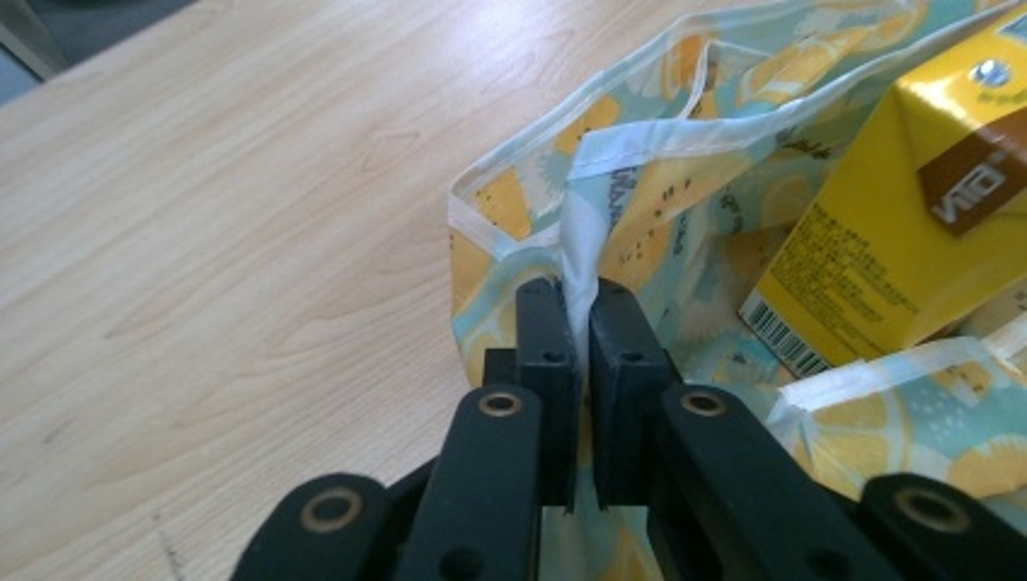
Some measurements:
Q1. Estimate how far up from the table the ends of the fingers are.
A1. I'd estimate 7.8cm.

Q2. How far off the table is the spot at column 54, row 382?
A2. It's 0.0cm up.

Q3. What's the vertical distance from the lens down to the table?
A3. The camera is at 18.3cm.

